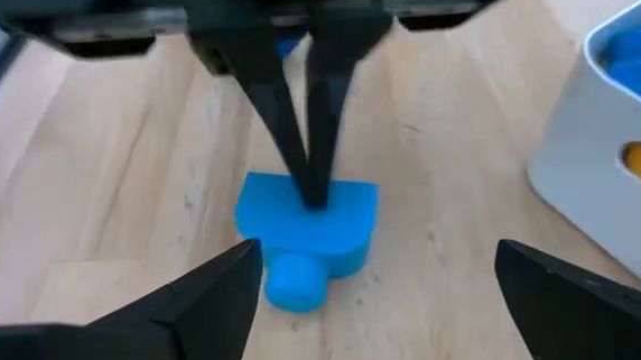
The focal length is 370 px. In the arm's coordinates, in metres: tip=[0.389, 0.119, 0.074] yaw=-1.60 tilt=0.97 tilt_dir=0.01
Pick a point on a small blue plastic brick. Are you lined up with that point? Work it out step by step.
Small blue plastic brick: pixel (316, 241)
Spot straight below the gripper: (380, 321)
Error right in the picture ≈ -0.027 m
Error up in the picture ≈ 0.024 m
Picture right, in the arm's axes = (cos(yaw), sin(yaw)) = (cos(-1.60), sin(-1.60)) = (-0.029, -1.000)
Picture up, in the arm's axes = (-sin(yaw), cos(yaw)) = (1.000, -0.029)
Move = error right · picture right + error up · picture up = -0.027 · (-0.029, -1.000) + 0.024 · (1.000, -0.029) = (0.025, 0.026) m
Target = tip + move = (0.389, 0.119) + (0.025, 0.026) = (0.414, 0.145) m
Length of the move = √(0.025² + 0.026²) = 0.036 m
Lined up (within 0.02 m)? 0.036 ≥ 0.02, so no
